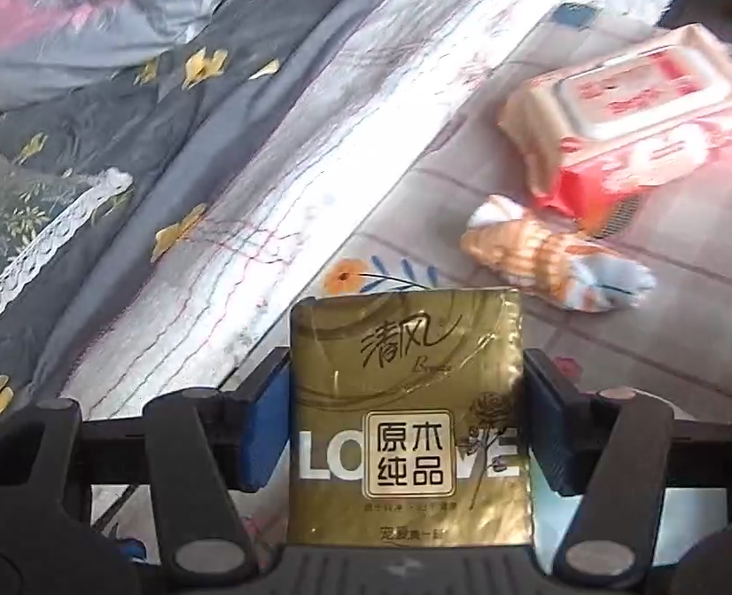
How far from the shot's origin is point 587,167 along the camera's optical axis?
1.397 feet

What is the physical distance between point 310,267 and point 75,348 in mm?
200

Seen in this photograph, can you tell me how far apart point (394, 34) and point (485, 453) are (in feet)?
1.95

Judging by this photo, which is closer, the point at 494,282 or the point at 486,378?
the point at 486,378

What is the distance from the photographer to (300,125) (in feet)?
1.96

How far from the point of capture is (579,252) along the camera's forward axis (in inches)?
16.04

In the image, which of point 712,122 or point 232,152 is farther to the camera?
point 232,152

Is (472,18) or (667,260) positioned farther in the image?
(472,18)

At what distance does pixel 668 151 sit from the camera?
41.7cm

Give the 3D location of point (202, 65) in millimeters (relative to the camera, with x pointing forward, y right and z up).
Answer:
(794, -213, 291)

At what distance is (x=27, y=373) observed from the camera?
1.645 feet

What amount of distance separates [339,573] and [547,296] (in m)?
0.38

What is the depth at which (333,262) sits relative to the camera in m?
0.52

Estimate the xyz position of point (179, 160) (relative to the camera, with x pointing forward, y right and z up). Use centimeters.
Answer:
(60.2, -17.8, 12.5)

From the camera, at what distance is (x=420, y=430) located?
121 mm

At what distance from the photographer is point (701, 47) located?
44.3 cm

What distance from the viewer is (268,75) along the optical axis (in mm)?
676

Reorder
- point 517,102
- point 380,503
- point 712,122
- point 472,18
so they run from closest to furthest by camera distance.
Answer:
point 380,503, point 712,122, point 517,102, point 472,18

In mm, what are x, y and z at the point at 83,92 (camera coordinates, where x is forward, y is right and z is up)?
(944, -450, 309)

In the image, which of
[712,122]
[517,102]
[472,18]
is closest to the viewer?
[712,122]

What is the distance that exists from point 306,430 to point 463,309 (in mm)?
38

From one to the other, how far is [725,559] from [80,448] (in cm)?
8.1
